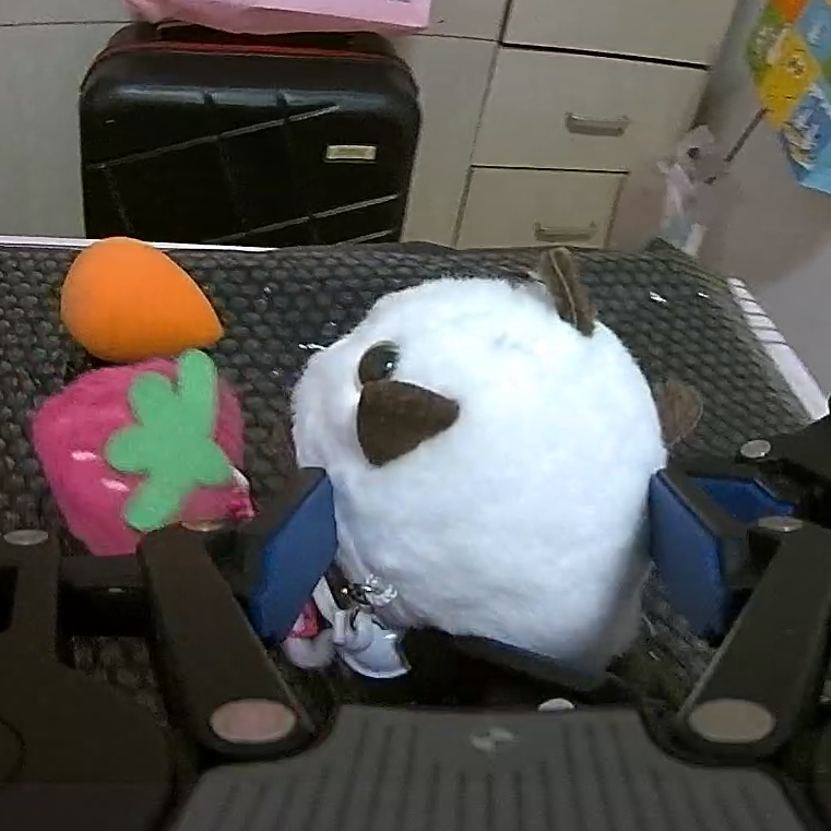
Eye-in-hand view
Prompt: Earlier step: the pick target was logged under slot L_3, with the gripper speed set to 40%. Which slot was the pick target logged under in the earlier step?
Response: Slot L_3

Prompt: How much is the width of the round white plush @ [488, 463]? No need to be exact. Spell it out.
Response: seven centimetres

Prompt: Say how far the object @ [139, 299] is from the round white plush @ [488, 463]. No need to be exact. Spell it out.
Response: fourteen centimetres

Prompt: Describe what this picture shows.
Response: A gripper with blue pads is around a fluffy white plush on a dark woven surface, with a pink plush and an orange egg-shaped object beside it and a black suitcase behind.

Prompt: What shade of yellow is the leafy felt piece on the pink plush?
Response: It's green, not yellow.

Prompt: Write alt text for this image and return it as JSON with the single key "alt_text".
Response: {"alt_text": "A robotic gripper around a white plush toy on a dark textured surface, with other soft-looking items nearby and drawers in the background."}

